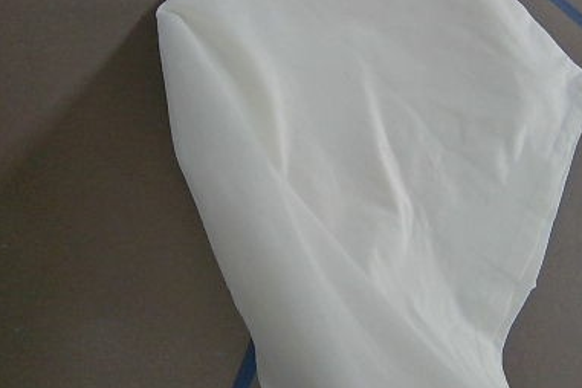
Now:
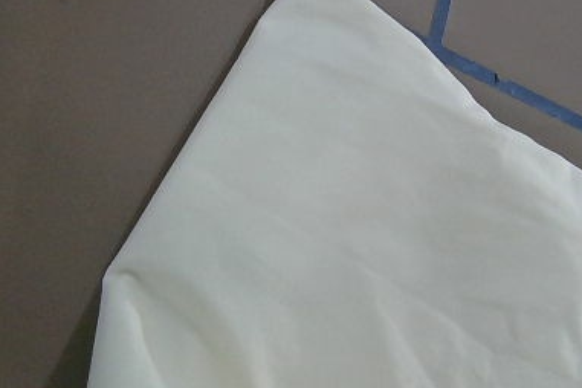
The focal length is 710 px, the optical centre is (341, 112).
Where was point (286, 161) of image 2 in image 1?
out of view
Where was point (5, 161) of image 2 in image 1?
out of view
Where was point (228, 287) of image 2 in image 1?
[252, 44]
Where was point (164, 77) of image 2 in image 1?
out of view
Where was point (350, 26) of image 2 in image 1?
out of view
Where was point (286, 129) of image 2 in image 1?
out of view
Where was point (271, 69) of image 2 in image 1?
out of view
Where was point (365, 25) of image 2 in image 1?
out of view
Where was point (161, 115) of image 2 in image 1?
out of view
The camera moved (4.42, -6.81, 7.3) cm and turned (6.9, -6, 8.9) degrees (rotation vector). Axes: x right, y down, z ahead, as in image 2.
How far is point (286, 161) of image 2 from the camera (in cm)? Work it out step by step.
Match in image 1: out of view, so can't triangulate
Estimated depth ≈ 36.6 cm
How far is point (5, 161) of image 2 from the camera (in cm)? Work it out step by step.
Match in image 1: out of view, so can't triangulate
Estimated depth ≈ 31.0 cm
